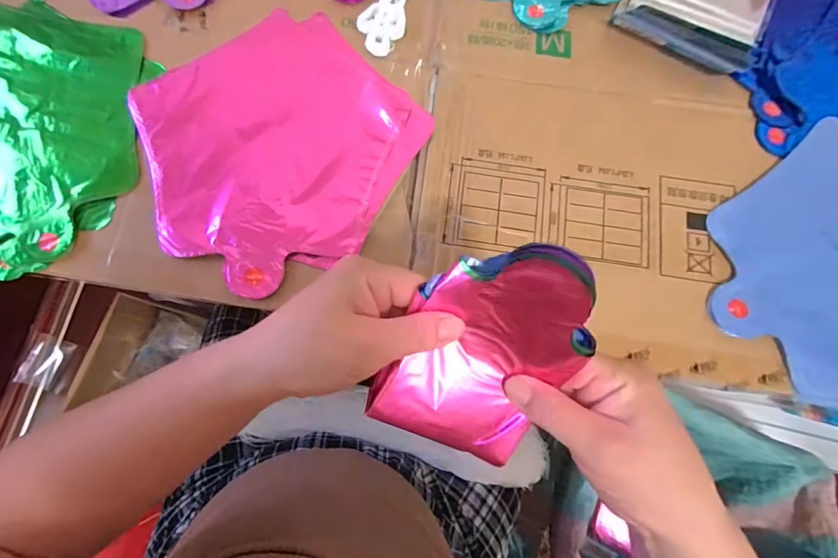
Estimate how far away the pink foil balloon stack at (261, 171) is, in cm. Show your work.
Edge pixels: (160, 247), (421, 107)
Physical size ≈ 26.0 cm
Apparent size = √((421 - 160)² + (247 - 107)²) = 296 px
Focal length ≈ 410 px
Depth = focal length · physical size / apparent size = 410 · 26.0 / 296 = 36.0 cm
